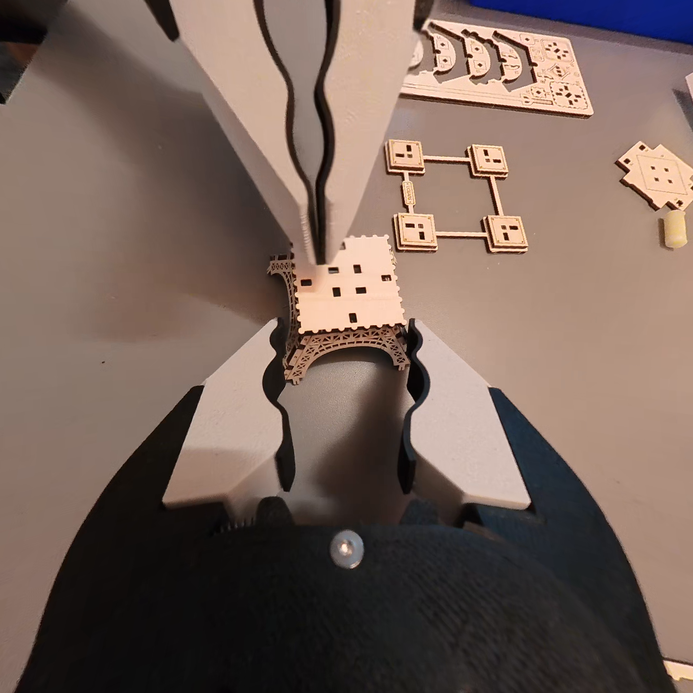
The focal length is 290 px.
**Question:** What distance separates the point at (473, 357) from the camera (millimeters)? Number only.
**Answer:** 161

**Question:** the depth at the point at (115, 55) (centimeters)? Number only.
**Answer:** 19.5

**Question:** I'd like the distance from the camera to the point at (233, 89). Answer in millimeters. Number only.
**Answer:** 73

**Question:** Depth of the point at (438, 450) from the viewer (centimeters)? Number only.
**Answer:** 7.1

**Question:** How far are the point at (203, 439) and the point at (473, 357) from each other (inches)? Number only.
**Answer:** 5.5

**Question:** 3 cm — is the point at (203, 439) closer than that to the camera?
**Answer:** No.

